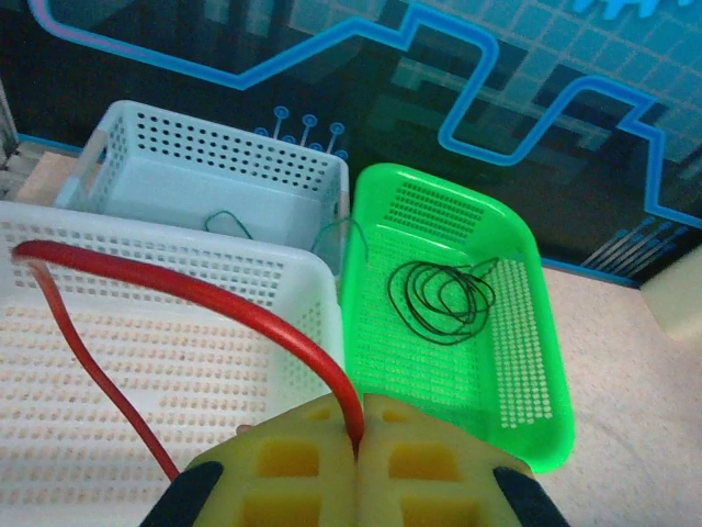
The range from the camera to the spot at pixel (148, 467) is 37cm.
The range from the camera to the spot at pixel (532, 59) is 49cm.
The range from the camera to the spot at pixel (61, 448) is 36cm.
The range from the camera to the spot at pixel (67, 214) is 38cm.
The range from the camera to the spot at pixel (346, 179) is 57cm.
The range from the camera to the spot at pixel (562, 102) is 53cm.
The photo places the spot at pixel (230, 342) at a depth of 46cm.
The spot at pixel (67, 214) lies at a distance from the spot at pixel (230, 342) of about 20cm.
